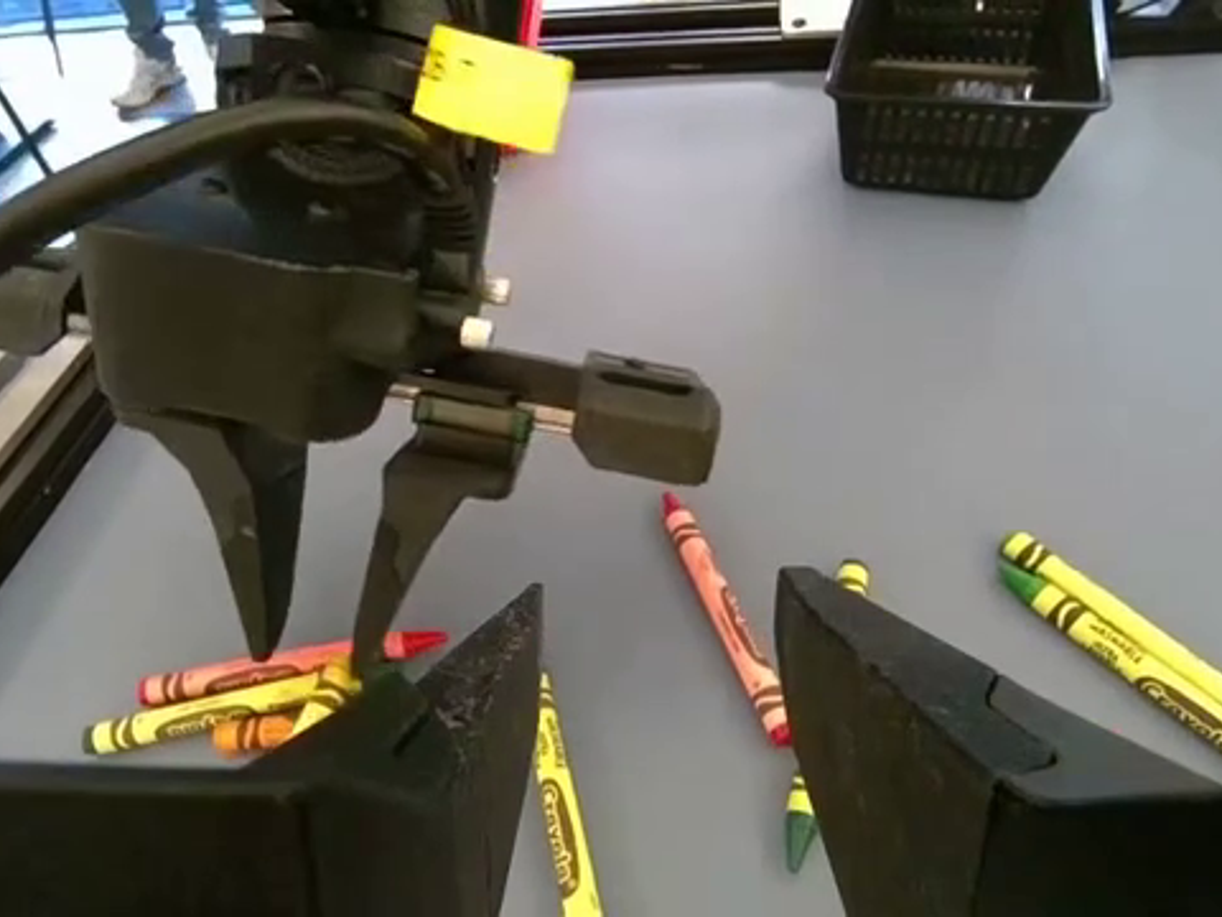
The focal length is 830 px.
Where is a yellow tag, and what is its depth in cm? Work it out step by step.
Location: (492, 90)
Opposite edges: (424, 71), (564, 109)
Apparent size = √((564 - 424)² + (109 - 71)²) = 145 px
Actual size ≈ 2.7 cm
Distance from the camera = focal length × actual size / apparent size = 830 × 2.7 / 145 = 15.5 cm
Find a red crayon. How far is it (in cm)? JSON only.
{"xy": [182, 686], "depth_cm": 24.2}
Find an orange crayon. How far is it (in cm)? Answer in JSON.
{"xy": [757, 678], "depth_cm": 22.6}
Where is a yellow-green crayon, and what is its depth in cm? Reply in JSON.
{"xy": [1024, 551], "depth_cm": 24.4}
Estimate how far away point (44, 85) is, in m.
2.833
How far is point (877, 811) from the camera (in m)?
0.074
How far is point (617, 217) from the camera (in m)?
0.402
